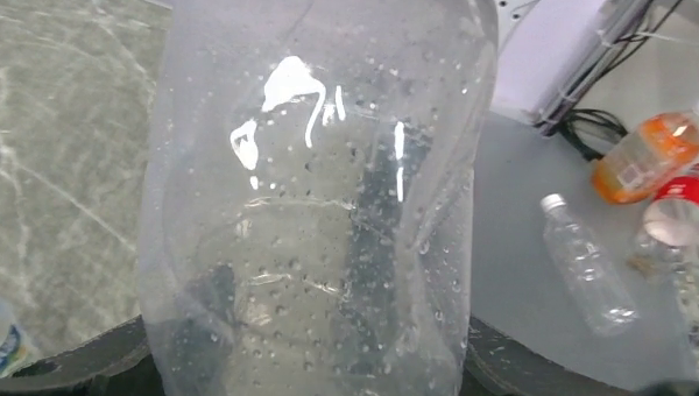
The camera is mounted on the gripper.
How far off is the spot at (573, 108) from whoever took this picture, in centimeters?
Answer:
89.6
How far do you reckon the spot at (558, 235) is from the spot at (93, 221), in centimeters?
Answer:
61.6
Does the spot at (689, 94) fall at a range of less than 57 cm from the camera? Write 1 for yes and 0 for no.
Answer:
0
